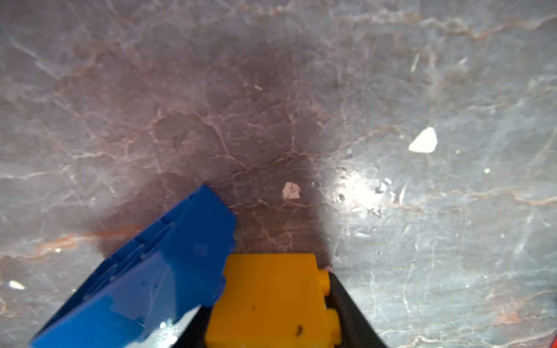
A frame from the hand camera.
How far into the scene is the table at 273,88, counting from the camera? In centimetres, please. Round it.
6 cm.
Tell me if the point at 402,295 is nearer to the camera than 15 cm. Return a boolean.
True
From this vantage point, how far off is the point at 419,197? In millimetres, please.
77 mm.
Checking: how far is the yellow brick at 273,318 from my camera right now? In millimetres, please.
67 mm.
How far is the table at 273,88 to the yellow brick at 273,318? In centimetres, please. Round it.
7 cm.
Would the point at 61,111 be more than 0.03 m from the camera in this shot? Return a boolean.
True
